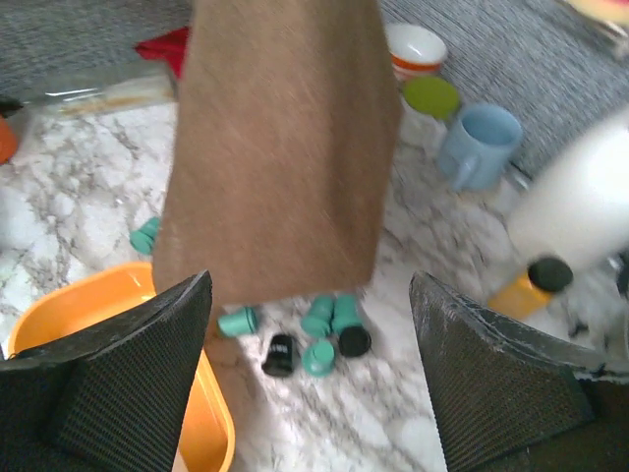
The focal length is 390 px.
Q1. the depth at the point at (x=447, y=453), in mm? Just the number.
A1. 108

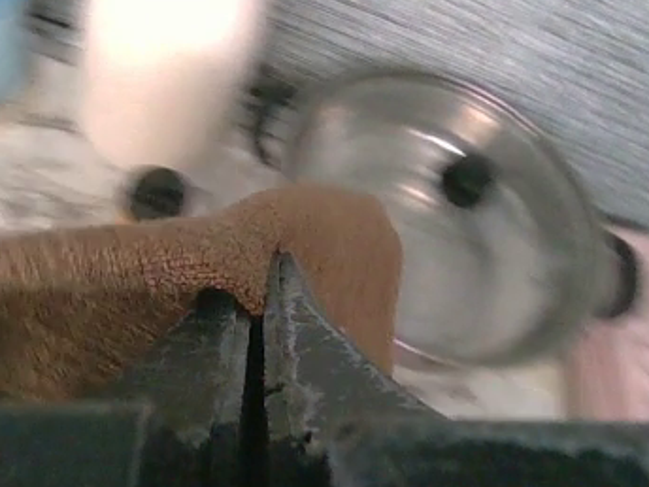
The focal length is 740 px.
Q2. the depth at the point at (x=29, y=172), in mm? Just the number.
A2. 560

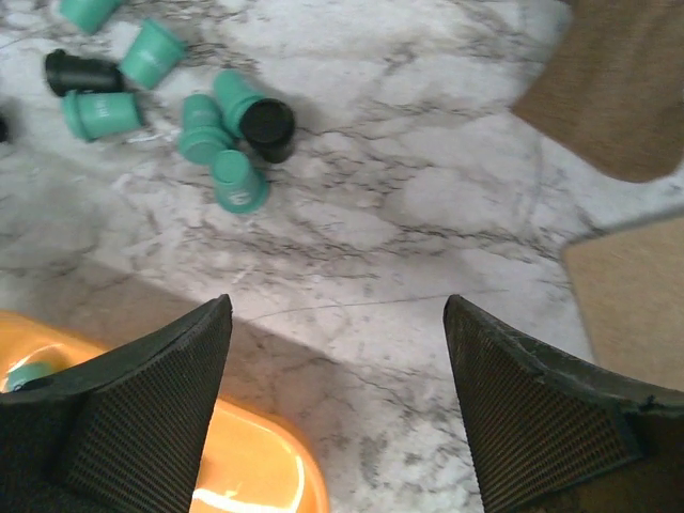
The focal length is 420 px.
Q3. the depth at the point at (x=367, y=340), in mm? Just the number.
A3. 282

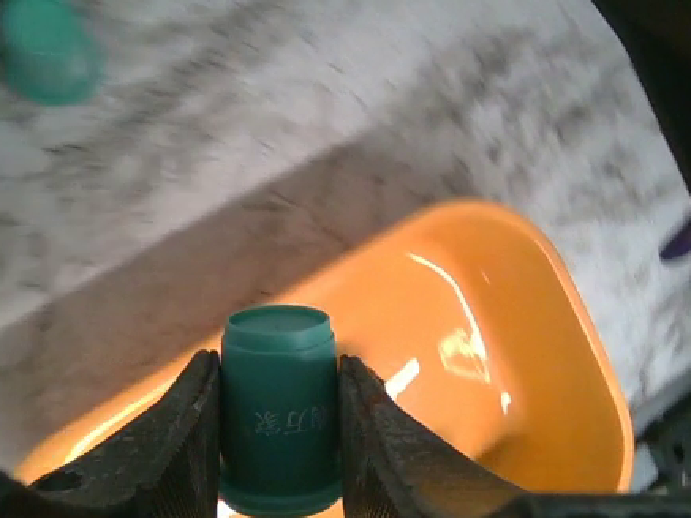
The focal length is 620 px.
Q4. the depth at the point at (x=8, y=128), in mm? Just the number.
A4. 244

